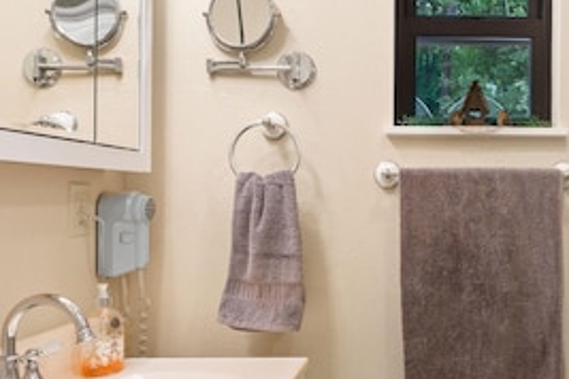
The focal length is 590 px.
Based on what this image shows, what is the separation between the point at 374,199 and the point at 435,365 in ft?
1.34

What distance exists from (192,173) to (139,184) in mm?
125

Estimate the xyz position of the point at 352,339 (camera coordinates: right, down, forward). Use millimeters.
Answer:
(169, 357, 1395)

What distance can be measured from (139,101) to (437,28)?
72 cm

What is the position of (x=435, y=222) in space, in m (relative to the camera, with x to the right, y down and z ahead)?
(0.34, 0.08, 1.29)

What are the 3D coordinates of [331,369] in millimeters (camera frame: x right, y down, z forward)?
(120, 427, 1407)

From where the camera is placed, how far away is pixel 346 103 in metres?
1.39

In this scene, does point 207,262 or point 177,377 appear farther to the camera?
point 207,262

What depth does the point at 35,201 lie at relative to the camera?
126cm

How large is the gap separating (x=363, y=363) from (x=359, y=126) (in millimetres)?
561

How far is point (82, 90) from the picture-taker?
1.26 metres

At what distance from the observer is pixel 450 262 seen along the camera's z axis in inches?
50.3

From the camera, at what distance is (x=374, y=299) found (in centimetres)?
138

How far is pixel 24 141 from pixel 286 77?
56 centimetres

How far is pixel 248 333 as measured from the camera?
4.76 ft

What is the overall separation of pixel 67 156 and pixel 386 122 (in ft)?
2.11

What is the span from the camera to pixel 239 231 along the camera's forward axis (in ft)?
4.55

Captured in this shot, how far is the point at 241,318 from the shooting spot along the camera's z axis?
1355mm

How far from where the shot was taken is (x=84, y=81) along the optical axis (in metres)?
1.27
